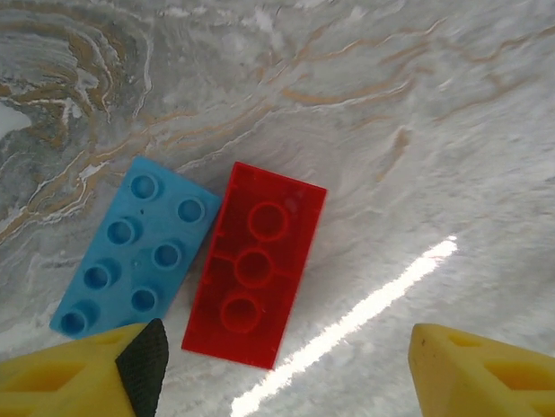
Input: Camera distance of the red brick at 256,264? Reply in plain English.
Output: The z-distance from the camera to the red brick at 256,264 is 117 mm.
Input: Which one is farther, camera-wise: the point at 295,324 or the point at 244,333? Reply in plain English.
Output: When the point at 295,324 and the point at 244,333 are compared by camera distance, the farther is the point at 295,324.
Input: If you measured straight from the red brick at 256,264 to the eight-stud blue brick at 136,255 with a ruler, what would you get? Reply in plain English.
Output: The red brick at 256,264 and the eight-stud blue brick at 136,255 sit about 39 mm from each other.
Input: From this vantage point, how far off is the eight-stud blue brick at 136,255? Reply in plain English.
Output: The z-distance from the camera to the eight-stud blue brick at 136,255 is 114 mm.
